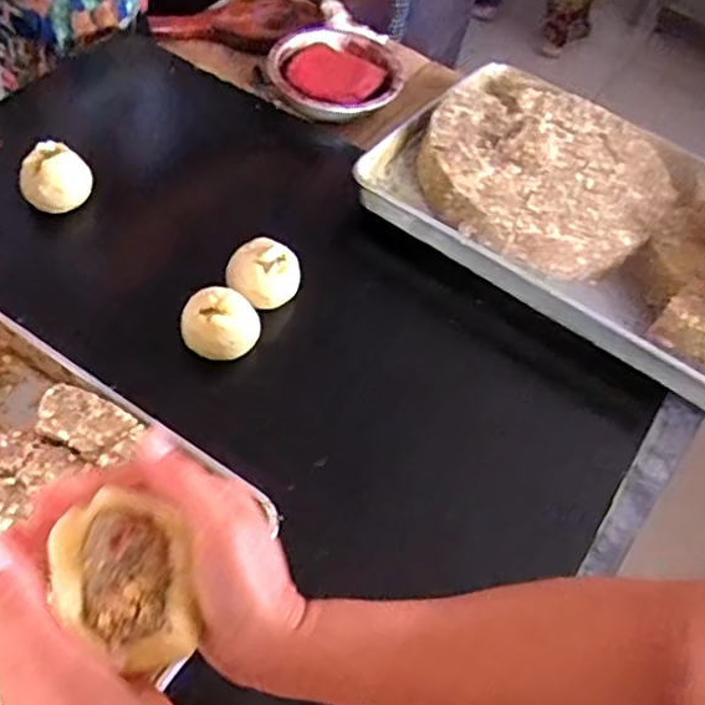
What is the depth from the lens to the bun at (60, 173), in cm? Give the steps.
Edge pixels: (18, 178), (93, 178)
Actual size across the line of sight ≈ 8.9 cm
Apparent size = 93 - 18 = 75 px
Focal length ≈ 720 px
Distance from the camera = focal length * actual size / apparent size = 720 * 8.9 / 75 = 85.4 cm
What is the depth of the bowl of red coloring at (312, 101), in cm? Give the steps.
Edge pixels: (264, 73), (402, 73)
Actual size across the line of sight ≈ 19.6 cm
Apparent size = 402 - 264 = 138 px
Distance from the camera = focal length * actual size / apparent size = 720 * 19.6 / 138 = 102.3 cm
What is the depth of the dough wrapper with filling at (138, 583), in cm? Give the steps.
Edge pixels: (123, 487), (123, 675)
Actual size across the line of sight ≈ 9.2 cm
Apparent size = 675 - 487 = 188 px
Distance from the camera = focal length * actual size / apparent size = 720 * 9.2 / 188 = 35.2 cm
